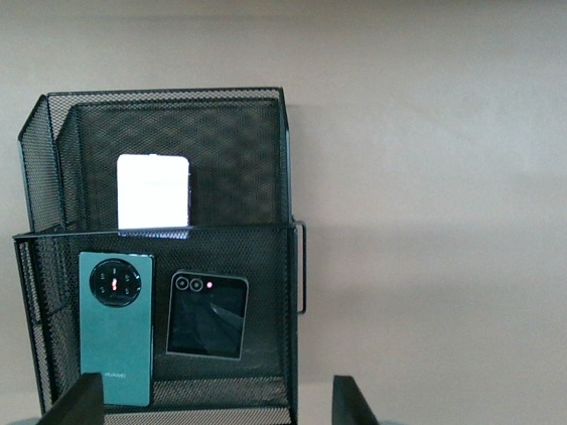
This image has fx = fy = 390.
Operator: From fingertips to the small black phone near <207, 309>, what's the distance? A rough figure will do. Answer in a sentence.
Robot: The Euclidean distance from the gripper fingertips to the small black phone near <207, 309> is 20 cm.
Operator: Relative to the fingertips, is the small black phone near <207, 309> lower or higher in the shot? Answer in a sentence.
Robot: The small black phone near <207, 309> is higher in the shot.
